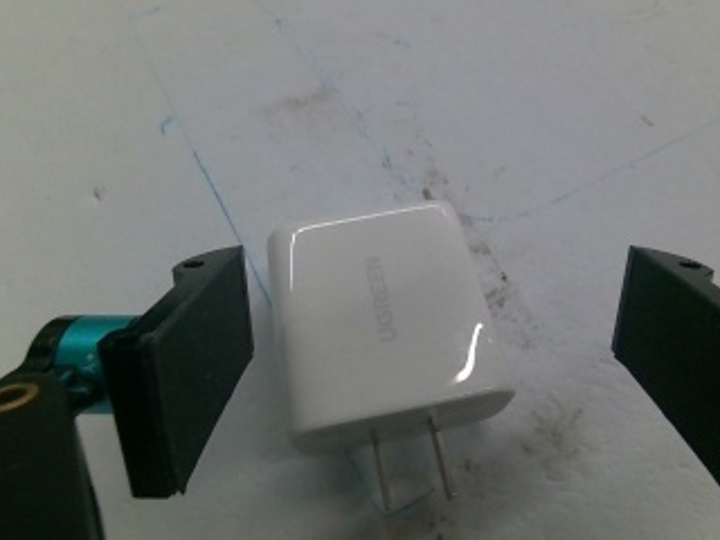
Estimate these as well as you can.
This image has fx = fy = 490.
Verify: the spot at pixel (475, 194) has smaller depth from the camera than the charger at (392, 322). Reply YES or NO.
NO
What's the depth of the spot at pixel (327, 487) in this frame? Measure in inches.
approximately 4.3 inches
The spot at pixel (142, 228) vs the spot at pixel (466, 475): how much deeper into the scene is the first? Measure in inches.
approximately 1.6 inches
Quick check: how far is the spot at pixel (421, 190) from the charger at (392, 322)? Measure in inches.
approximately 2.4 inches
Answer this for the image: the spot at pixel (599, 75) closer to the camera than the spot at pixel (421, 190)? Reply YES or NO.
NO
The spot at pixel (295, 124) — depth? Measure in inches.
approximately 6.7 inches
